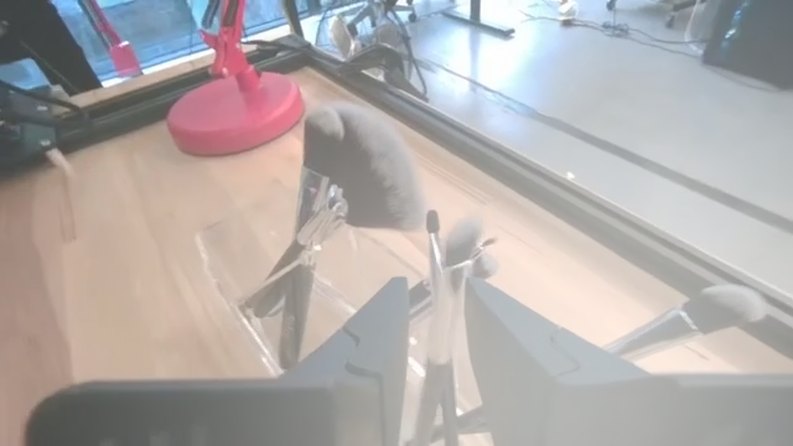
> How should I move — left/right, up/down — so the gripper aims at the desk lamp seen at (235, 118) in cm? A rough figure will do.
Left 18 cm, then up 1 cm.
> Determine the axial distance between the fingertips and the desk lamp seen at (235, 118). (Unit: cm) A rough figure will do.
Approx. 33 cm.
